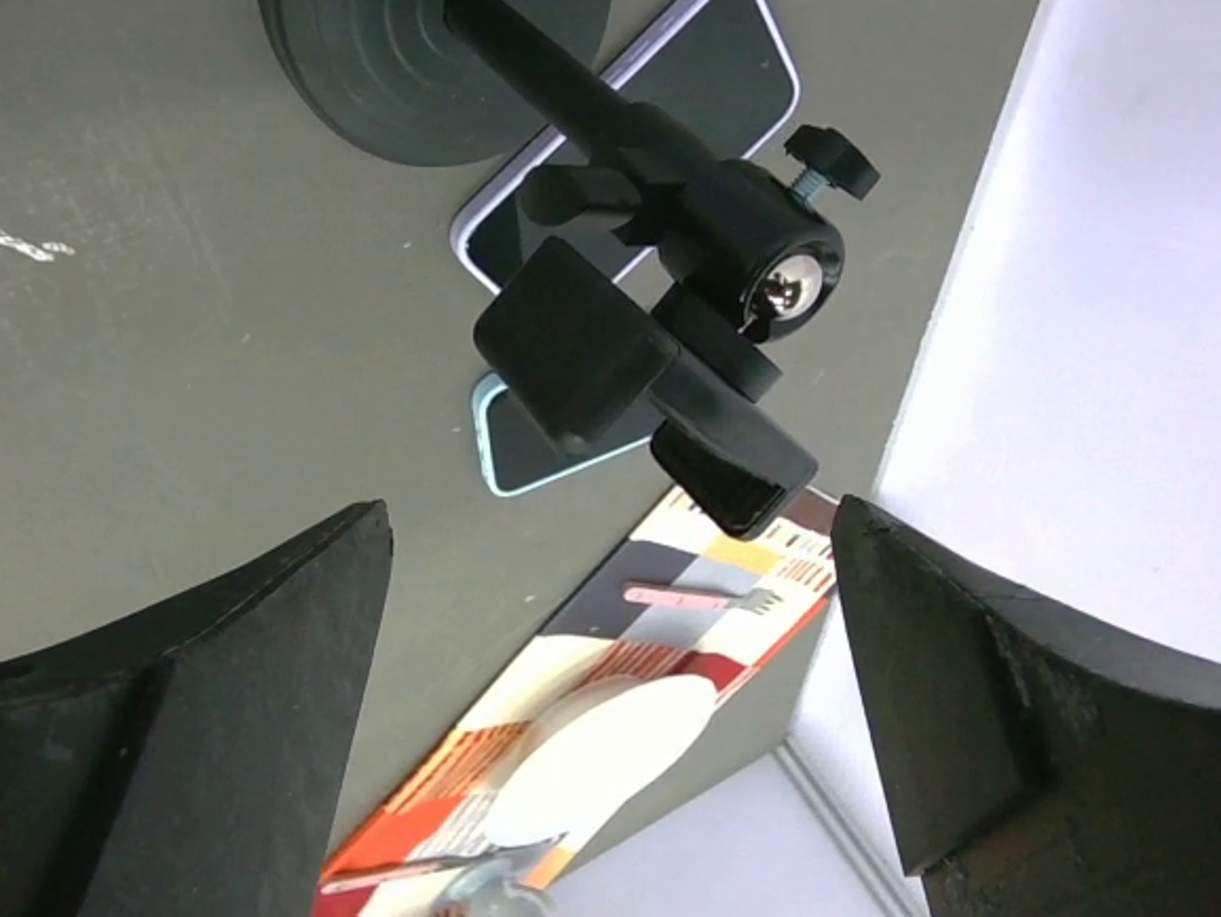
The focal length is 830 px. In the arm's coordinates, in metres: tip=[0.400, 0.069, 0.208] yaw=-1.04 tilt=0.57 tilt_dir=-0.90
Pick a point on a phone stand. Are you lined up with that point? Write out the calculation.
Phone stand: pixel (719, 263)
Where the gripper would land: (294, 118)
Gap right in the image ≈ 0.039 m
Gap up in the image ≈ 0.028 m, ignoring height (the point only appears below the landing spot because of the viewpoint)
Image right, in the arm's axes = (cos(yaw), sin(yaw)) = (cos(-1.04), sin(-1.04)) = (0.506, -0.862)
Image up, in the arm's axes = (-sin(yaw), cos(yaw)) = (0.862, 0.506)
Move = gap right × image right + gap up × image up = 0.039 × (0.506, -0.862) + 0.028 × (0.862, 0.506) = (0.044, -0.019) m
Target = tip + move = (0.400, 0.069) + (0.044, -0.019) = (0.444, 0.050) m
Distance to move = √(0.044² + (-0.019)²) = 0.048 m
Lined up (within 0.02 m)? 0.048 ≥ 0.02, so no
